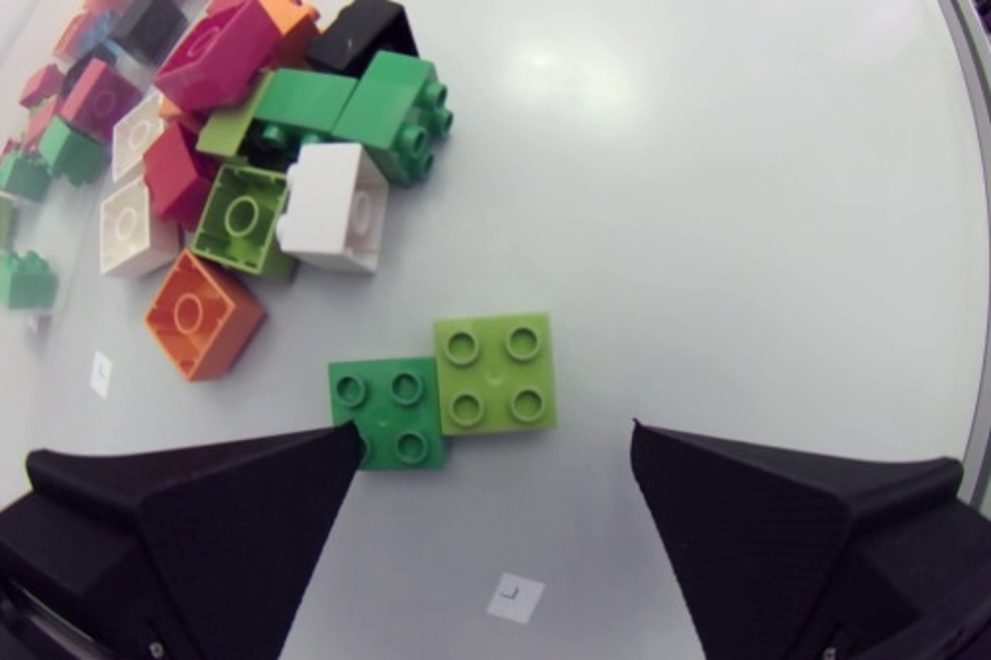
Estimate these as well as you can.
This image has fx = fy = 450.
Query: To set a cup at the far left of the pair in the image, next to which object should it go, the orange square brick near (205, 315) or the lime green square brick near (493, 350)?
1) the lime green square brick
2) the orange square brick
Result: 2)
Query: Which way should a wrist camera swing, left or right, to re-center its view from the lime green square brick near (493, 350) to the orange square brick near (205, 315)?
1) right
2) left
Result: 2)
